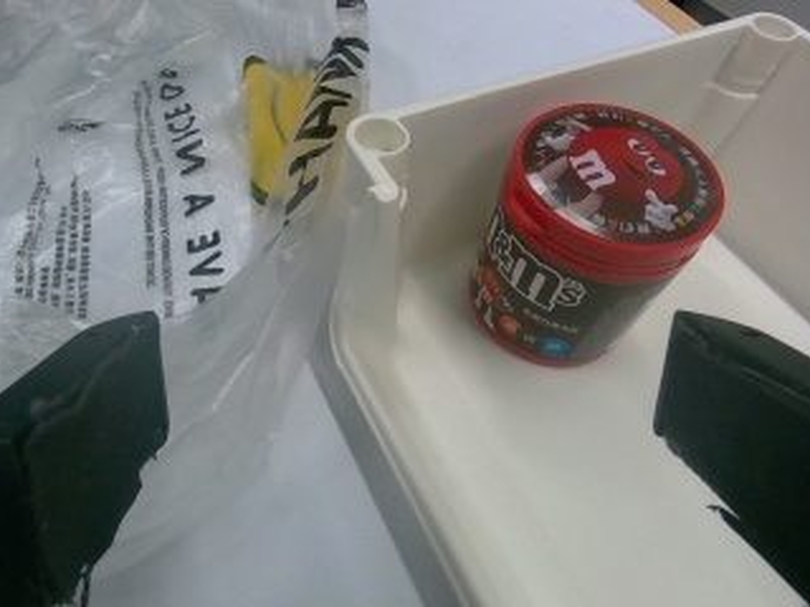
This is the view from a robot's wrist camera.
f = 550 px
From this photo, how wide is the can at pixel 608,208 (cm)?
Just about 6.0 cm.
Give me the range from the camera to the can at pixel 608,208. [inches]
Approximately 6.2 in.
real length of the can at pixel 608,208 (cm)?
Somewhere around 9.1 cm.
